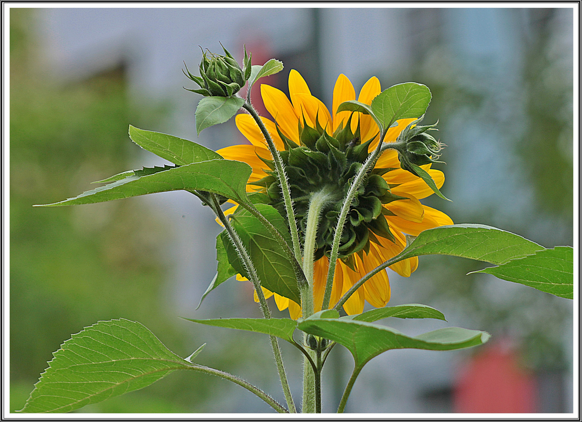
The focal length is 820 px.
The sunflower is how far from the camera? ~51.7 cm
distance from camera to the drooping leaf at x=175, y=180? ~49.0 cm
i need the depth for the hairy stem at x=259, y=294 ~50.4 cm
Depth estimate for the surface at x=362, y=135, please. ~52.2 cm
